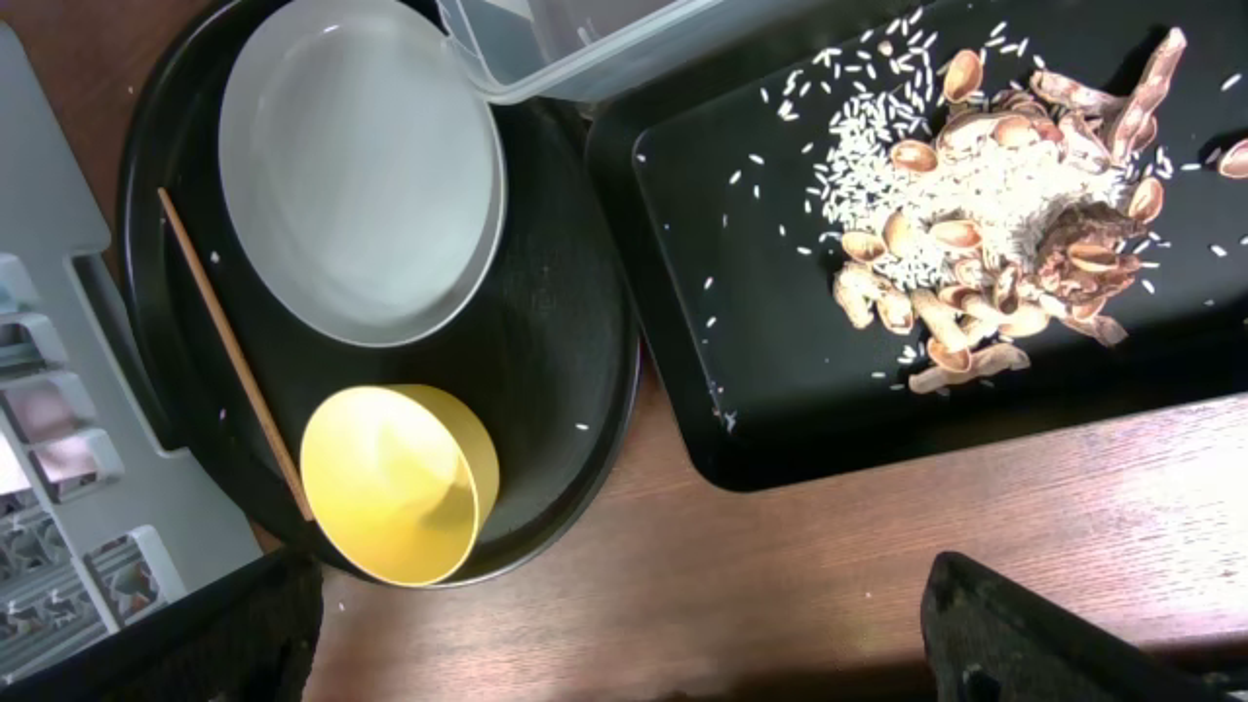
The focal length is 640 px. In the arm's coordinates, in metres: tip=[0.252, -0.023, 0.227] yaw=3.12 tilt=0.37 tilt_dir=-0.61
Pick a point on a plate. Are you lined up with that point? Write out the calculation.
Plate: pixel (357, 145)
Going straight down, the gripper lands at: (766, 317)
Error right in the image ≈ -0.231 m
Error up in the image ≈ 0.086 m
Image right, in the arm's axes = (cos(yaw), sin(yaw)) = (cos(3.12), sin(3.12)) = (-1.000, 0.022)
Image up, in the arm's axes = (-sin(yaw), cos(yaw)) = (-0.022, -1.000)
Move = error right · image right + error up · image up = -0.231 · (-1.000, 0.022) + 0.086 · (-0.022, -1.000) = (0.229, -0.091) m
Goal = tip + move = (0.252, -0.023) + (0.229, -0.091) = (0.481, -0.114) m
Length of the move = √(0.229² + (-0.091)²) = 0.246 m
Lined up (within 0.02 m)? 0.246 ≥ 0.02, so no
